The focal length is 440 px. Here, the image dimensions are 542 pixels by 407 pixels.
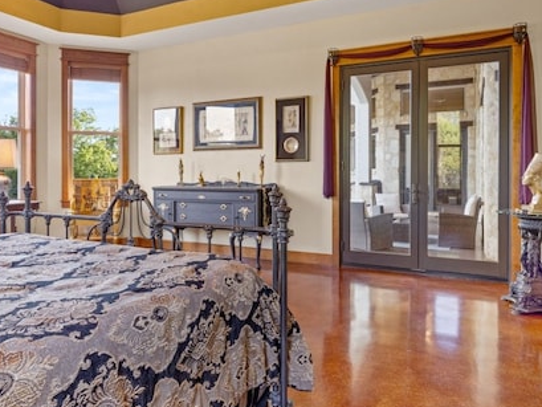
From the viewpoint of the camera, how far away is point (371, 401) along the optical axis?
88.4 inches

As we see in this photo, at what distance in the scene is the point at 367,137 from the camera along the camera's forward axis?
5.11 meters

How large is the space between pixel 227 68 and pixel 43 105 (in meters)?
2.57

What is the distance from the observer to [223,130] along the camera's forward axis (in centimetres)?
580

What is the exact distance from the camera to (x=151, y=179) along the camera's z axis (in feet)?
20.9

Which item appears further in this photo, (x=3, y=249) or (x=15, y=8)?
(x=15, y=8)

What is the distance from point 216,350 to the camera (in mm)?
1629

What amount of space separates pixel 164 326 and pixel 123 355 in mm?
183

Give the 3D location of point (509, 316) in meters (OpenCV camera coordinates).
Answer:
(1.84, 0.86, 3.55)

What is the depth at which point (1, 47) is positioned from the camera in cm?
530

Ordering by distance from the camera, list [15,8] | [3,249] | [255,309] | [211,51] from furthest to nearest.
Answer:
[211,51], [15,8], [3,249], [255,309]

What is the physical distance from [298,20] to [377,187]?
7.16ft

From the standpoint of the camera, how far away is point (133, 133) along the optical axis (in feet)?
21.0

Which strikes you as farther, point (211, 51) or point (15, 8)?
point (211, 51)

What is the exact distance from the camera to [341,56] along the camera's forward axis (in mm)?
5064

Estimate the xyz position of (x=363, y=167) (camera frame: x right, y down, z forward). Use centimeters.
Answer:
(107, -43, 516)

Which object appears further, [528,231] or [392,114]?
[392,114]

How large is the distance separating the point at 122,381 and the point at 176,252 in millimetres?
952

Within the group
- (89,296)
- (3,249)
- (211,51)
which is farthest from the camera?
(211,51)

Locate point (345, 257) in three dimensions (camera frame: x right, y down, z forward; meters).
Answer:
(0.87, 0.63, 5.30)

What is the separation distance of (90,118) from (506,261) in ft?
18.1

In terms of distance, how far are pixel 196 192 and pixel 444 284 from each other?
2.94m

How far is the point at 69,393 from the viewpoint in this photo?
1031 mm
